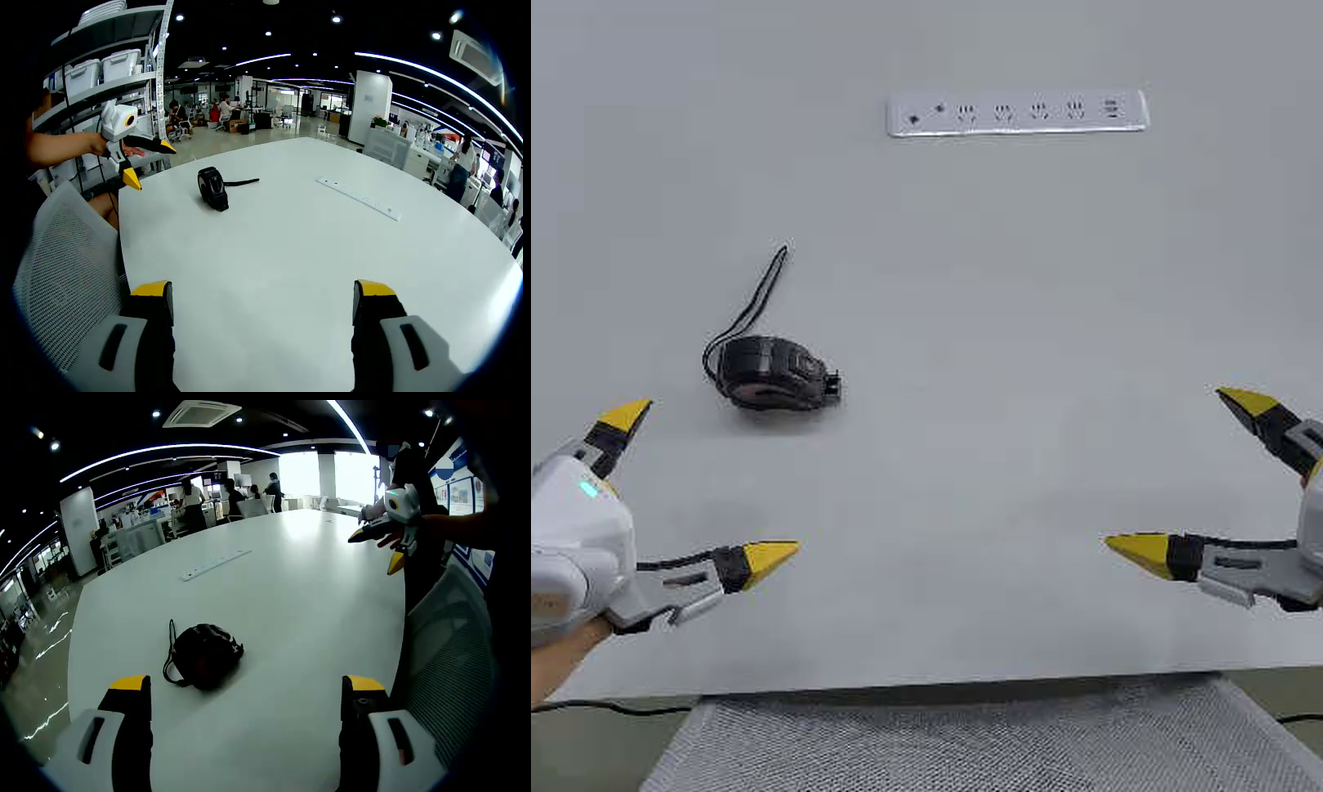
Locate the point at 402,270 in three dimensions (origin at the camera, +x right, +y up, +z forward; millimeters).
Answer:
(280, -138, 248)

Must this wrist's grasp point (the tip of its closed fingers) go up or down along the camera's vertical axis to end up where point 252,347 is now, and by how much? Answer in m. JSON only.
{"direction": "down", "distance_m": 0.121}

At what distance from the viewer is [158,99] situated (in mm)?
755

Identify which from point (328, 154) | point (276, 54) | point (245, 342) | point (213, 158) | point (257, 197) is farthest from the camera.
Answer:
point (276, 54)

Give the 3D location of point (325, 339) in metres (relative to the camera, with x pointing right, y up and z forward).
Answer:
(0.081, -0.183, 0.166)

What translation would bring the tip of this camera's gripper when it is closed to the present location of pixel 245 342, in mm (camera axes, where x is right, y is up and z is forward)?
(-28, -117, 40)

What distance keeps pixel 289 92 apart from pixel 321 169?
6371mm

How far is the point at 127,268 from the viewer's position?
23.2 cm

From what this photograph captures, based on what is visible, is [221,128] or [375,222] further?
[221,128]

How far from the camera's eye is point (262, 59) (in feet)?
13.981

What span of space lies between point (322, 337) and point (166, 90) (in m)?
7.205

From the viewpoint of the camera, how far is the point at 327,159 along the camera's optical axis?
0.750m

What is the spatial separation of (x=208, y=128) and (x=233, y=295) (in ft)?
18.890

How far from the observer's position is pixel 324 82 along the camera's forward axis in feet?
16.559

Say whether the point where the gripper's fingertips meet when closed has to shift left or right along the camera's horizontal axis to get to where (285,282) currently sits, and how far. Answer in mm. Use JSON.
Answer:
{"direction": "right", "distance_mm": 28}

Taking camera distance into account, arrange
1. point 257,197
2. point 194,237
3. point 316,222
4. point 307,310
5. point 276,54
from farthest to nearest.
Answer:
point 276,54 > point 257,197 > point 316,222 > point 194,237 > point 307,310

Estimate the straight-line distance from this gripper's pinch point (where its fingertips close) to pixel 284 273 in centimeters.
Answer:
15.1

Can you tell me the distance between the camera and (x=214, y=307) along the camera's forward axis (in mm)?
206

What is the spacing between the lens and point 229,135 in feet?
14.179

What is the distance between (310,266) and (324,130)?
18.898ft

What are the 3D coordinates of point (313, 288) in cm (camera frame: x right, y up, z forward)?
(7.6, -13.5, 23.8)

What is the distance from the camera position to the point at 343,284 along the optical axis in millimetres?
241

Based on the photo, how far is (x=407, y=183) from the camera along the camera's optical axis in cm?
61.7

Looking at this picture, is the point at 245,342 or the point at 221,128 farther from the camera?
the point at 221,128

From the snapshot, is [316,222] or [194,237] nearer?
[194,237]

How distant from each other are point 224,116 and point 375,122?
407.9 centimetres

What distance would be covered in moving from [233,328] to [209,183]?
0.297 metres
